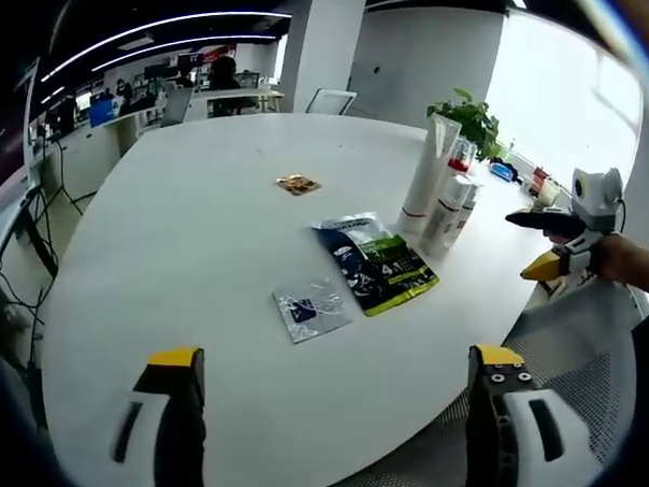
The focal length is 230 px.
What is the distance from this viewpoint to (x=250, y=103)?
8.809 ft

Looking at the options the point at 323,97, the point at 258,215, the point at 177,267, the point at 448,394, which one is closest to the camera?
the point at 448,394

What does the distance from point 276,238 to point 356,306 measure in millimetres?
137

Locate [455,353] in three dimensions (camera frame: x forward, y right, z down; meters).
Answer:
(0.196, 0.141, 0.119)

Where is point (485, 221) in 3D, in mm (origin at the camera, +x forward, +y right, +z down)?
(442, 382, -53)

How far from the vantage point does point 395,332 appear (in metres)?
0.213

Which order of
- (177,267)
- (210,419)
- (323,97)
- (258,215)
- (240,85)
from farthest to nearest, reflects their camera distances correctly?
(240,85)
(323,97)
(258,215)
(177,267)
(210,419)

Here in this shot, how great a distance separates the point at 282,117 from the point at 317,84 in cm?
205.7

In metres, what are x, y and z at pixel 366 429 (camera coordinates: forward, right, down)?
(0.137, 0.033, 0.152)

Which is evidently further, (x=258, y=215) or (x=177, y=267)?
(x=258, y=215)

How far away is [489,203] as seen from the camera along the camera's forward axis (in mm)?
546

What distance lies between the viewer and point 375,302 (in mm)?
236

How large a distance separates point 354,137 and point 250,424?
2.749ft

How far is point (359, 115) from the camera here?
3.139 m

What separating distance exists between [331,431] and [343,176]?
445 millimetres

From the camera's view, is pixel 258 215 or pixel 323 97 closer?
pixel 258 215

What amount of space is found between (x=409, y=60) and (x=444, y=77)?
0.578 meters

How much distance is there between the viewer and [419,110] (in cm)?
231.8

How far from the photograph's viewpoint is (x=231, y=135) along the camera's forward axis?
0.622 meters

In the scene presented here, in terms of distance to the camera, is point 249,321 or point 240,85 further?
point 240,85

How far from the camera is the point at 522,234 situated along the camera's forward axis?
0.447m

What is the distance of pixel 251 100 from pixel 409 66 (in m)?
2.204

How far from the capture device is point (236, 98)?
250.4 cm
